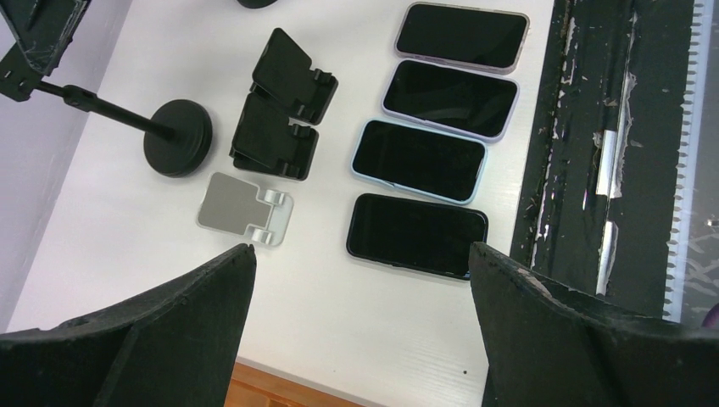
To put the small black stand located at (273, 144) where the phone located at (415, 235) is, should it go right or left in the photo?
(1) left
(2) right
2
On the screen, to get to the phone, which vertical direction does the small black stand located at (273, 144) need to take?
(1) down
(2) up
1
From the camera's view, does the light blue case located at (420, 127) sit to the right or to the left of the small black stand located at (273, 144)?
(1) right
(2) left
1
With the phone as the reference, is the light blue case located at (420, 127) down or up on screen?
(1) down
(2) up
2
